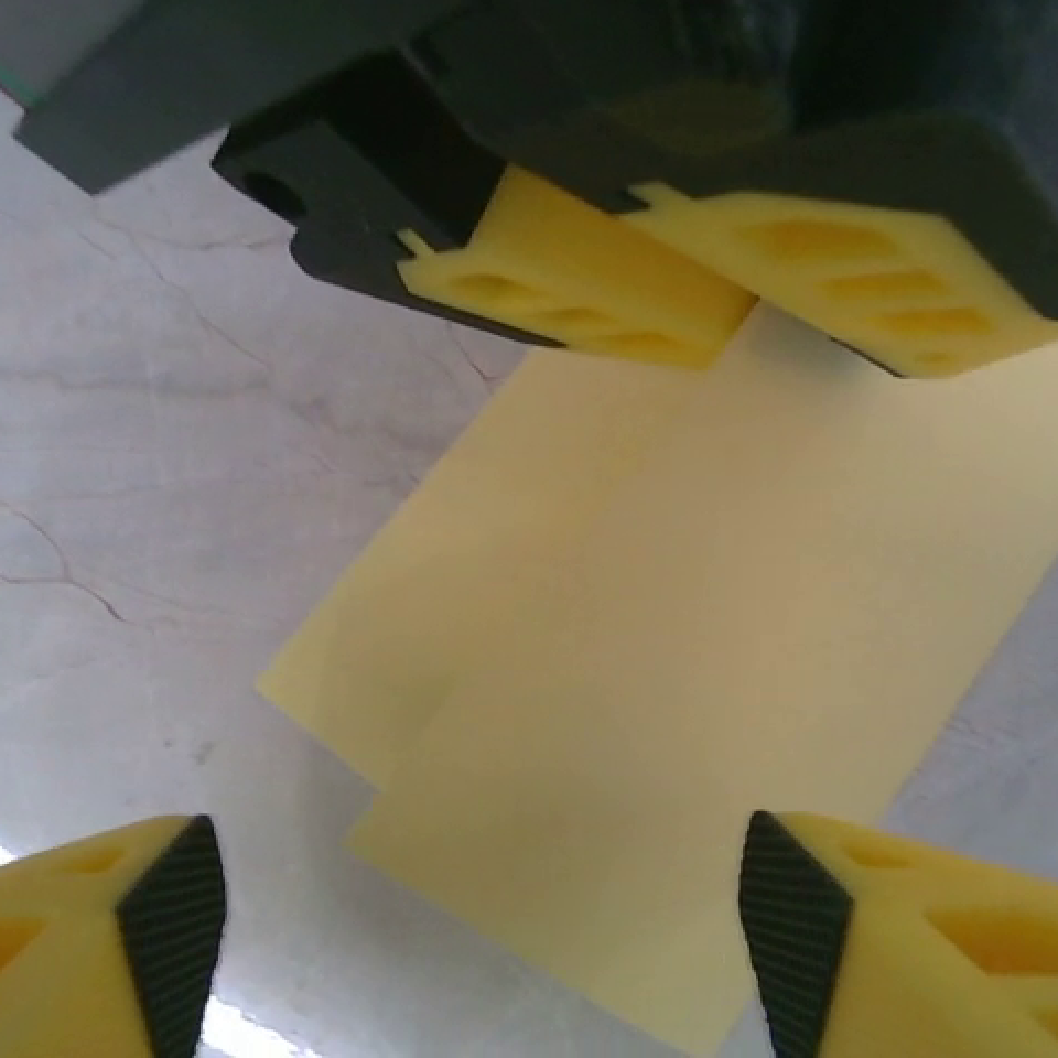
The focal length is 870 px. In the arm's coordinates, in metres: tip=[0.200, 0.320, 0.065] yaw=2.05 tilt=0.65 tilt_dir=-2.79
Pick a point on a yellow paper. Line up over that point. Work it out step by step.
Yellow paper: pixel (783, 605)
Where the gripper would land: (451, 798)
Offset right in the picture ≈ 0.060 m
Offset up in the picture ≈ 0.032 m
Picture right, in the arm's axes = (cos(yaw), sin(yaw)) = (cos(2.05), sin(2.05)) = (-0.461, 0.887)
Picture up, in the arm's axes = (-sin(yaw), cos(yaw)) = (-0.887, -0.461)
Move = offset right × picture right + offset up × picture up = 0.060 × (-0.461, 0.887) + 0.032 × (-0.887, -0.461) = (-0.056, 0.038) m
Target = tip + move = (0.200, 0.320) + (-0.056, 0.038) = (0.144, 0.358) m
Length of the move = √((-0.056)² + 0.038²) = 0.068 m
Lined up to begin with (within 0.02 m)? 0.068 ≥ 0.02, so no
